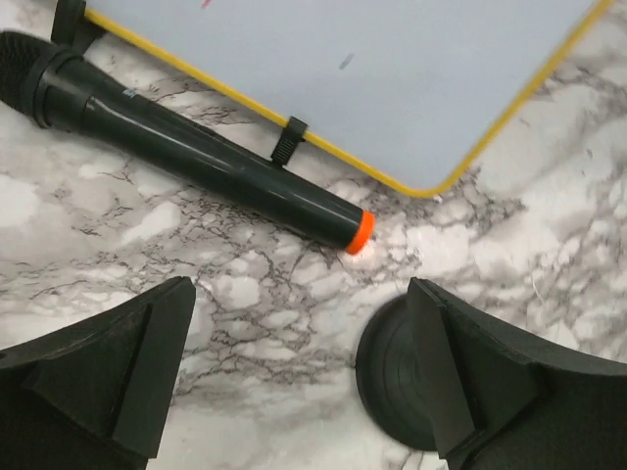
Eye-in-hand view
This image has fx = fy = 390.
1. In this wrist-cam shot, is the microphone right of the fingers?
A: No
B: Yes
A: No
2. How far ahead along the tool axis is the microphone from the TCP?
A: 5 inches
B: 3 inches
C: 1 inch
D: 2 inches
A: 5 inches
